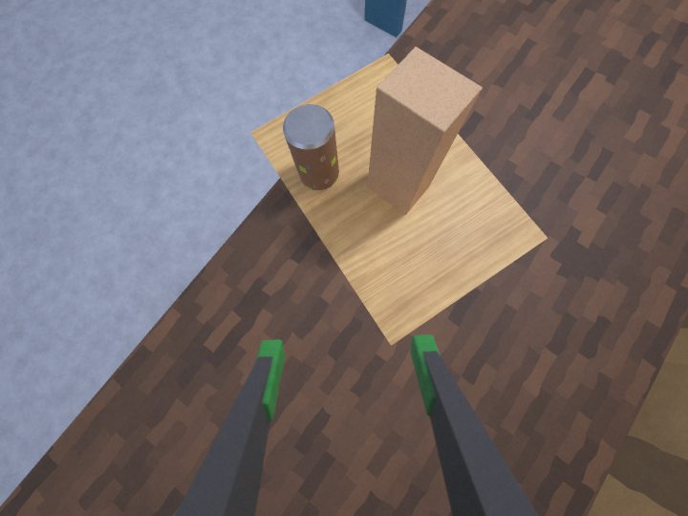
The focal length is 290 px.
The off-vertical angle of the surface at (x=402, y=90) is 90°.
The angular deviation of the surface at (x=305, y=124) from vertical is 90°.
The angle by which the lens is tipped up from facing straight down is 13°.
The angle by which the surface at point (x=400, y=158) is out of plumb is 0°.
